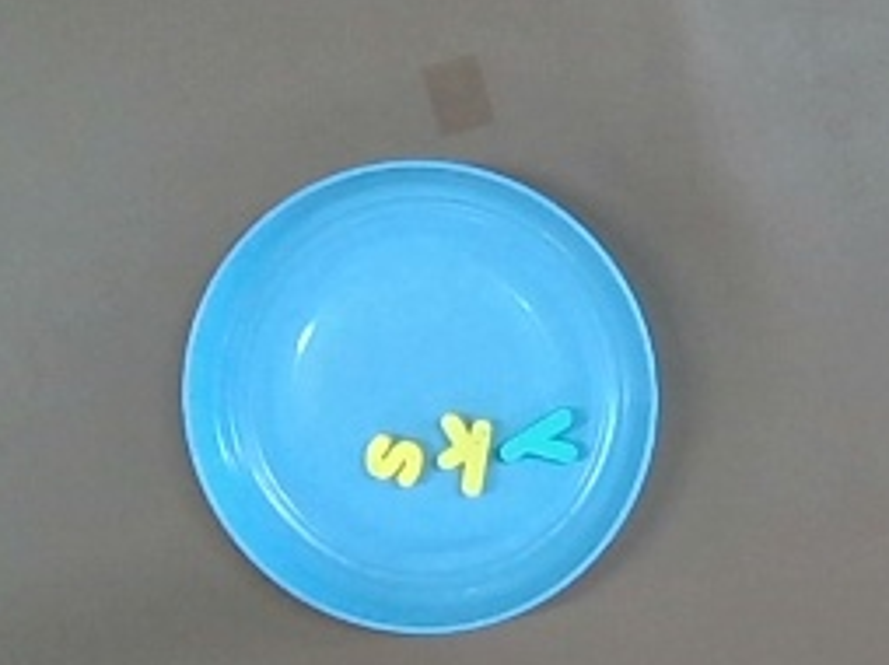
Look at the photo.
Side to side, the width of the blue plate near column 418, row 376 is about 19.7 cm.
From the look of it, the blue plate near column 418, row 376 is 58.6 cm from the camera.
